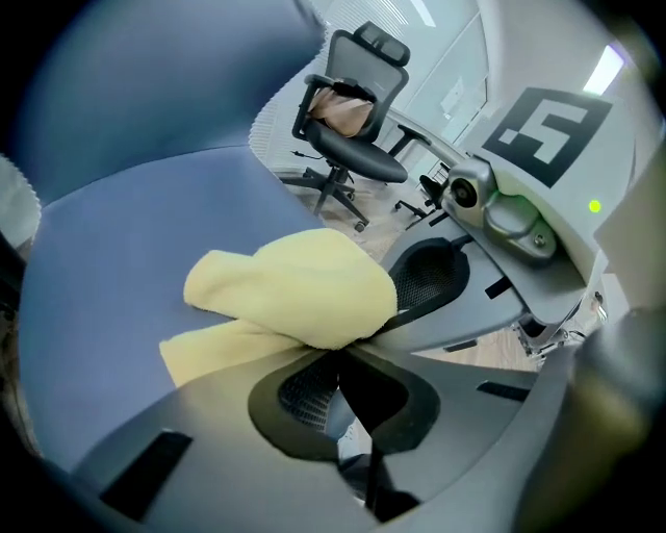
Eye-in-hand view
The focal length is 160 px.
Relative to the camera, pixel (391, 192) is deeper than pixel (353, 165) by 48.9 in.
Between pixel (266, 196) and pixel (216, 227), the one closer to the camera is pixel (216, 227).
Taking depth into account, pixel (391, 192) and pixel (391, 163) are 51.4 in apart.
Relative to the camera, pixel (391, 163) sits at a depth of 24.6 in.
